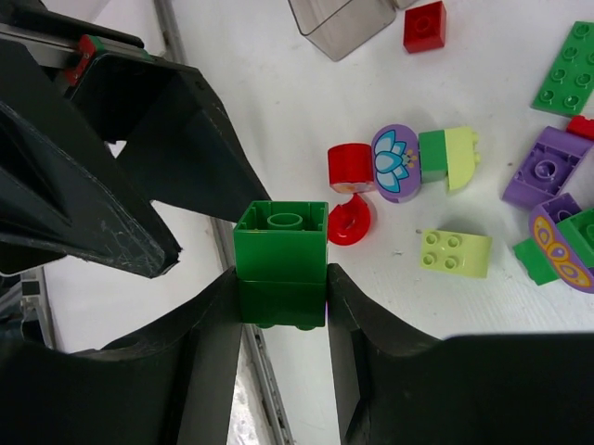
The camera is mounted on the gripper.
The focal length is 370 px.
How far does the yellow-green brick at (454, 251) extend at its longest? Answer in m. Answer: 0.05
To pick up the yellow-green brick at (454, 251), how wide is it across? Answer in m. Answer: 0.03
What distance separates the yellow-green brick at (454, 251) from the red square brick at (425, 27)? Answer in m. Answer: 0.19
